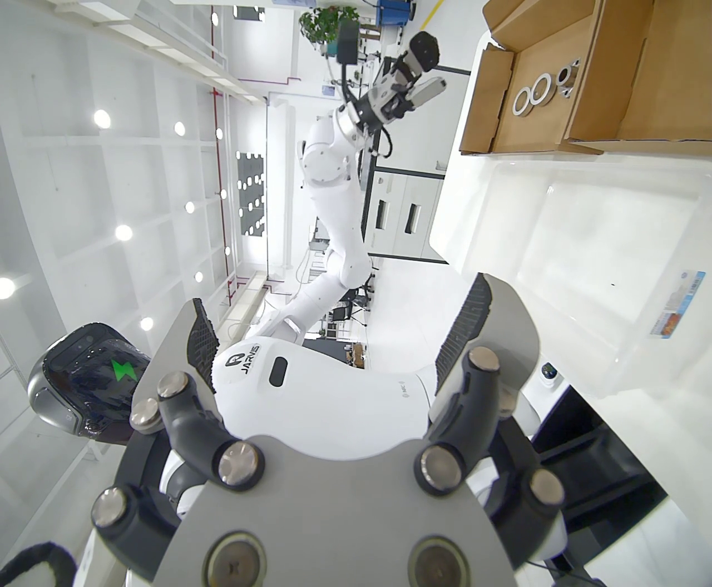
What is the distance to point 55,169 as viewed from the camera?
2881mm

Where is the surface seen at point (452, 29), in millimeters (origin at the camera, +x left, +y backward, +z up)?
(-1080, -2341, 2434)

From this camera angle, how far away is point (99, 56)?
10.365 feet

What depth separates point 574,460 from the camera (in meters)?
0.361

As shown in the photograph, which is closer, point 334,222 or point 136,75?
point 334,222

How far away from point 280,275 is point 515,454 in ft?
23.414

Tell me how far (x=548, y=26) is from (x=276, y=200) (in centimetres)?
648.2

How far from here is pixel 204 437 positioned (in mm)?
63

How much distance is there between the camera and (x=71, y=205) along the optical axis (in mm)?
3110

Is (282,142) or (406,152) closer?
(406,152)

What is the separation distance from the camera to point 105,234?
3611mm

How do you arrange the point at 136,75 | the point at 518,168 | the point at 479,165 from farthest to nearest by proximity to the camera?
the point at 136,75 > the point at 479,165 > the point at 518,168

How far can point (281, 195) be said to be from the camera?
6331 mm

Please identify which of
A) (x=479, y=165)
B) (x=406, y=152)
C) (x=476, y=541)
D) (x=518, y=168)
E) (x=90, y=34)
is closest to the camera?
(x=476, y=541)

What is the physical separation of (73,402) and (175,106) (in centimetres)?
595.9

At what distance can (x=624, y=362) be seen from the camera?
27.3 centimetres

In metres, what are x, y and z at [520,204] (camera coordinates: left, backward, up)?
(-0.335, -0.475, 0.151)

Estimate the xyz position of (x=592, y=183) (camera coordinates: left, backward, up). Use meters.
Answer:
(-0.340, -0.329, 0.137)

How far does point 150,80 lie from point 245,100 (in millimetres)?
2262

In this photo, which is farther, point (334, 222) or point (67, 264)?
point (67, 264)

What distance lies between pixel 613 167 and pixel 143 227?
5.220 metres

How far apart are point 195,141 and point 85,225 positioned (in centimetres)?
279.4

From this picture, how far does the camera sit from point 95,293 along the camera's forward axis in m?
3.515
